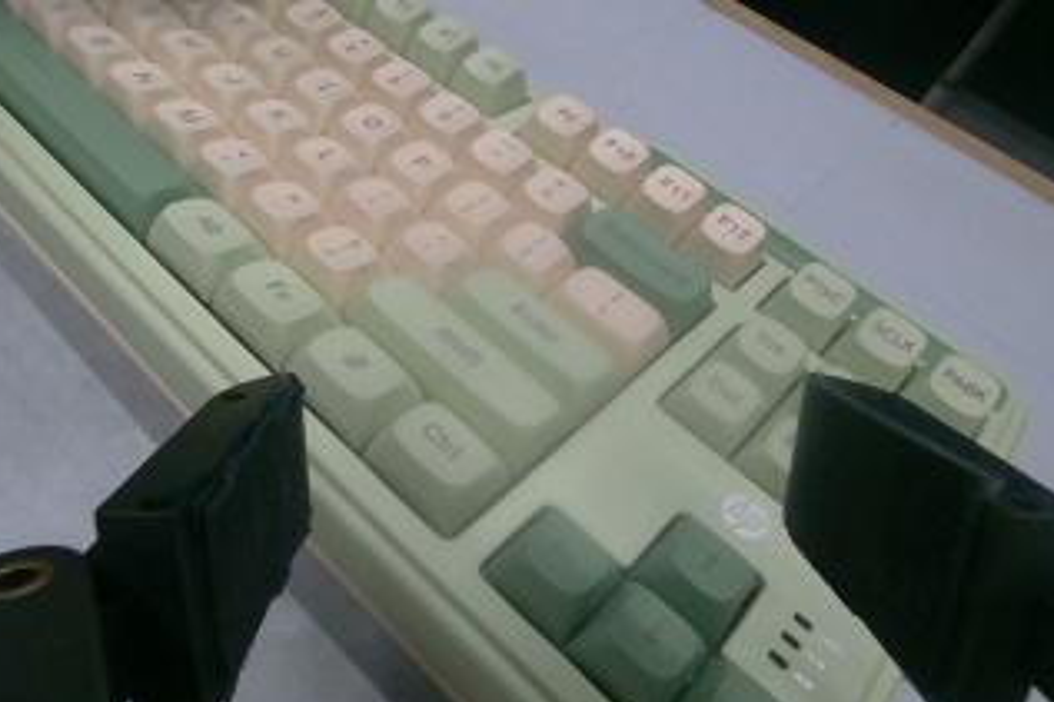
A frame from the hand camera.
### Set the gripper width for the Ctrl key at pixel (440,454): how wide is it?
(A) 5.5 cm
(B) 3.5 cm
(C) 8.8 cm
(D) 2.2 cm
D

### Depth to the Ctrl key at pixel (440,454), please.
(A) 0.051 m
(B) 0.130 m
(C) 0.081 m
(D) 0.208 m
B

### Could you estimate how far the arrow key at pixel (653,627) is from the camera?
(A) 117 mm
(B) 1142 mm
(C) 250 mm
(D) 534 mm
A

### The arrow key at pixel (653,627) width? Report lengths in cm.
1.7 cm

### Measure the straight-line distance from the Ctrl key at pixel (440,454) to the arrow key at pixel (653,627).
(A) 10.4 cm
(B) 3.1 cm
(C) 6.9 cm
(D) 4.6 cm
D

